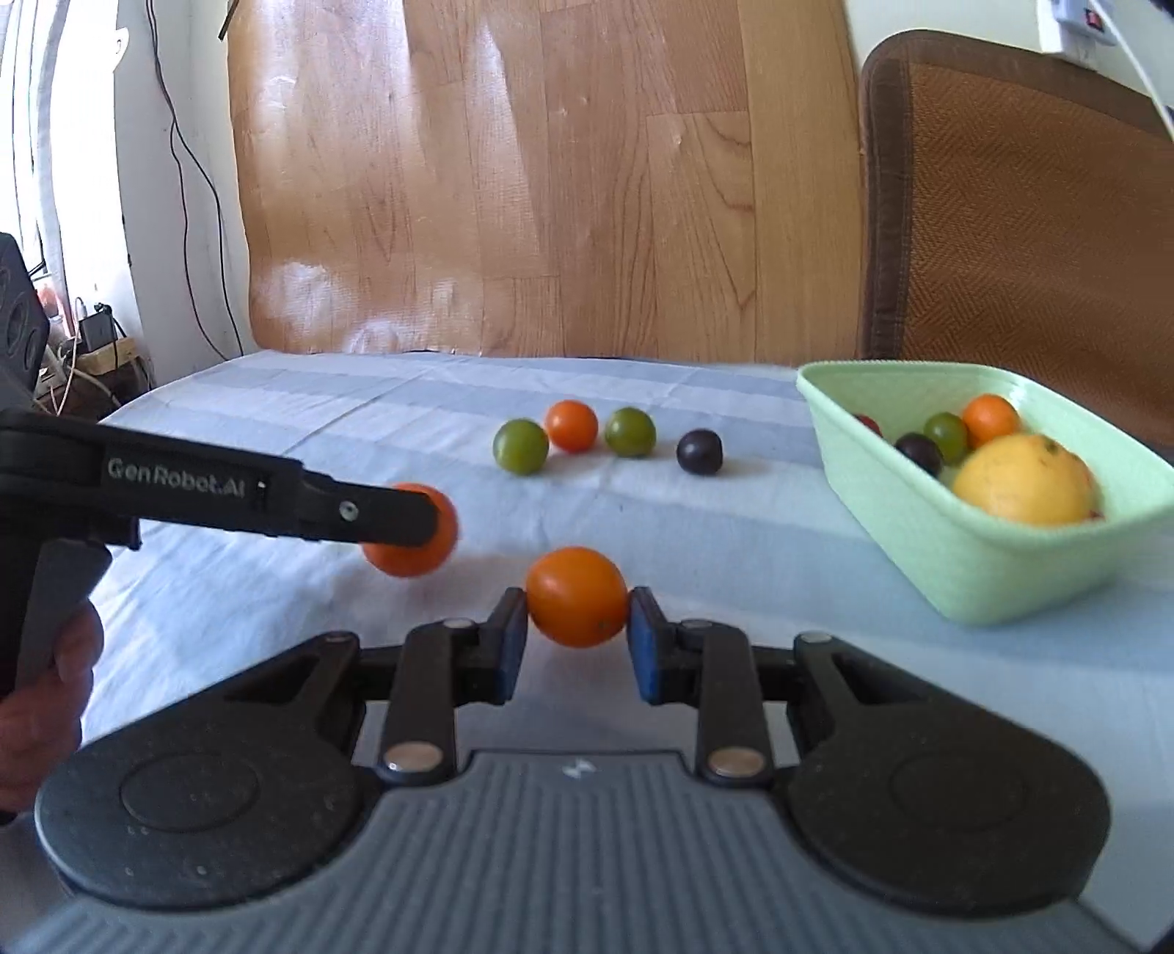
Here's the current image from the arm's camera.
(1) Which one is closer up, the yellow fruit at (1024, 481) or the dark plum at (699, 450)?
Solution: The yellow fruit.
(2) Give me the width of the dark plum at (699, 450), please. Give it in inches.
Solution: 0.9 in.
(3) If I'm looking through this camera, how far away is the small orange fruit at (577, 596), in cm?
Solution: 13.4 cm.
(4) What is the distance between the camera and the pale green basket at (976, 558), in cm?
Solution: 13.7 cm.
